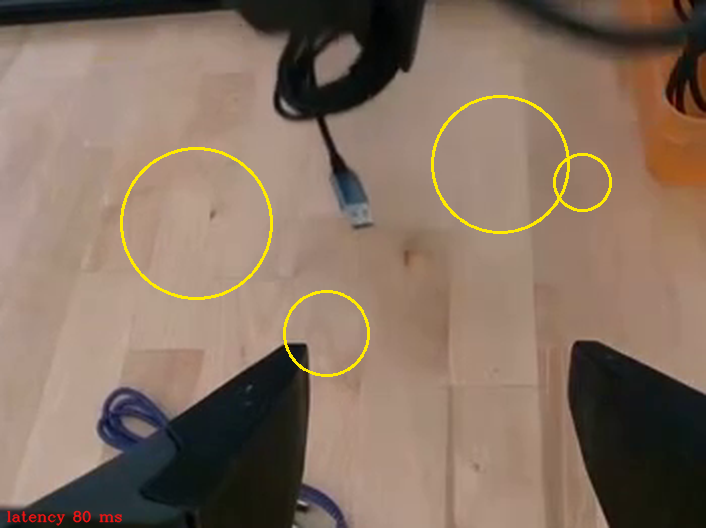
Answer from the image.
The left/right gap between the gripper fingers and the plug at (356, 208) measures 24 mm to the left.
